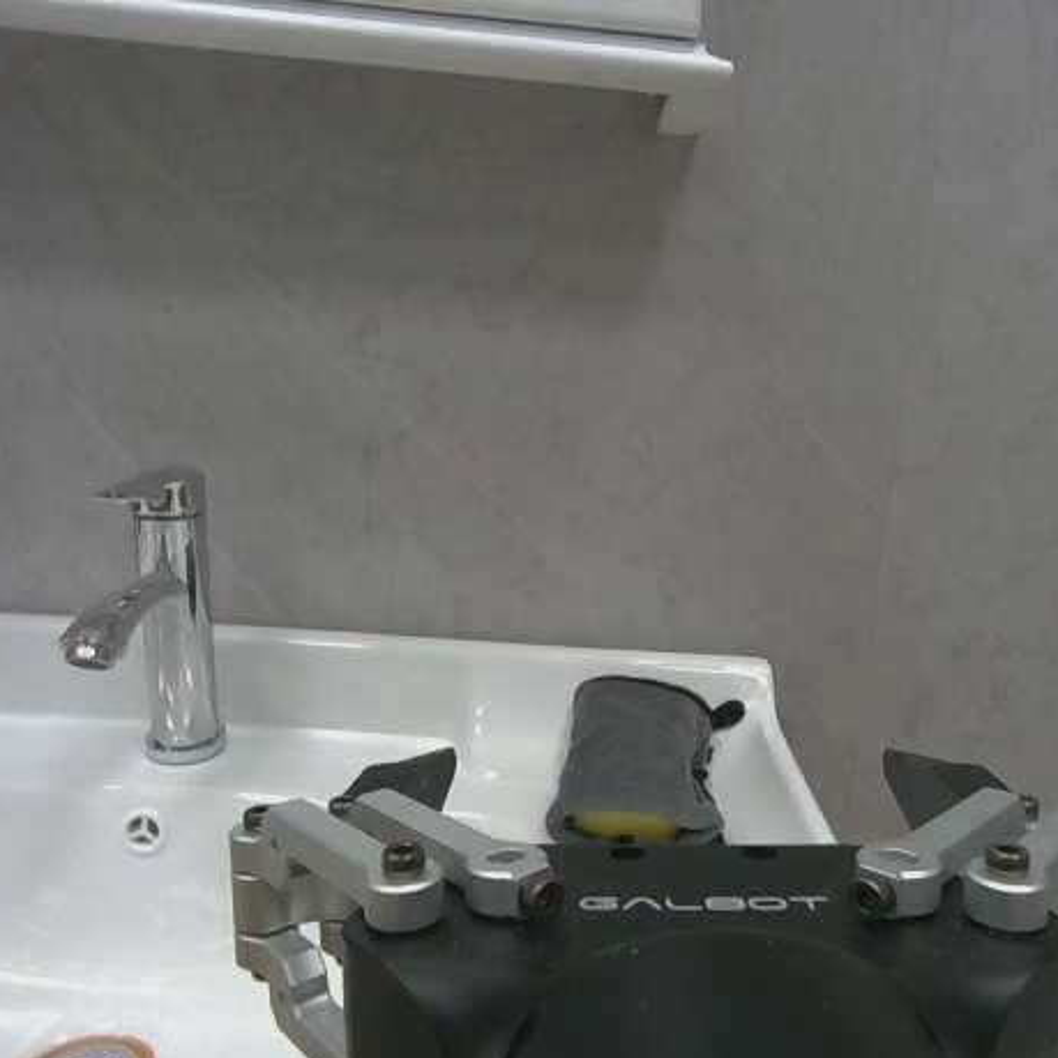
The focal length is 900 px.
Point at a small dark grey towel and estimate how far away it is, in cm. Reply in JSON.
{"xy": [641, 750], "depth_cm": 55.1}
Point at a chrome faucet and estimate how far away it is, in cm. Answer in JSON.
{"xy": [164, 600], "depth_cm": 55.5}
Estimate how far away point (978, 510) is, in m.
0.68
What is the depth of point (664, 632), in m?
0.68
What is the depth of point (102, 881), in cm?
54.9
